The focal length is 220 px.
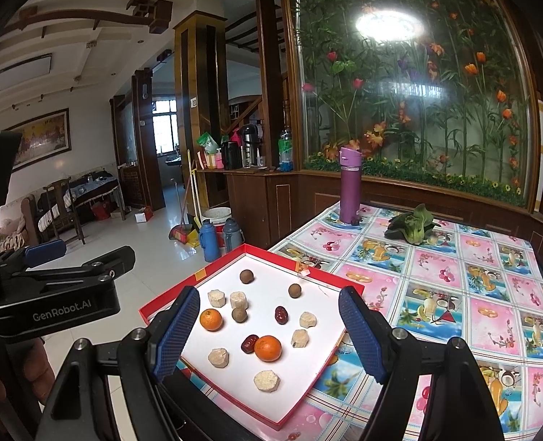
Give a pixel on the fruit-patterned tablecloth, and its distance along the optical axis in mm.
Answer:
[452,292], 299 mm

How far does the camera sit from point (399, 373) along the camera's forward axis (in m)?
0.053

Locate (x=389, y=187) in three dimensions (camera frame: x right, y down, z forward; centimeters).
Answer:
(71.7, -20.7, 120.7)

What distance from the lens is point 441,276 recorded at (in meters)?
0.344

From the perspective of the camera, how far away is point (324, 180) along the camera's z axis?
1.463 m

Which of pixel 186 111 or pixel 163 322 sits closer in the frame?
pixel 163 322

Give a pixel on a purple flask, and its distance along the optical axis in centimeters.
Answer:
(351,185), 58.6 centimeters

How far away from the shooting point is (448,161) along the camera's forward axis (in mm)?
1008

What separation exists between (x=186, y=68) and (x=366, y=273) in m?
2.413

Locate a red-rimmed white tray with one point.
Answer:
(340, 279)

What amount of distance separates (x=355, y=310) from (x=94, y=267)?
0.143 metres

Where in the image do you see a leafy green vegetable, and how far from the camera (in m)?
[412, 222], 0.454 m

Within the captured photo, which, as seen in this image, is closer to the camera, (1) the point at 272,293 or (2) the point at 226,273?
(1) the point at 272,293

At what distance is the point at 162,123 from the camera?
4623mm

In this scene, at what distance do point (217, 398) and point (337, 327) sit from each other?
0.187 meters

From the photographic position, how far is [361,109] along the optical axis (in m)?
1.215

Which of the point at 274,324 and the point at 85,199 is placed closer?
the point at 274,324

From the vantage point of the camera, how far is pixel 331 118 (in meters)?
1.365

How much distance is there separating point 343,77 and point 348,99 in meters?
0.156

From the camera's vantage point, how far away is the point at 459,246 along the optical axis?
1.427 ft

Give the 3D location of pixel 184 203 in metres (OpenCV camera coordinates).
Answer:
(-0.945, -0.190, 2.299)
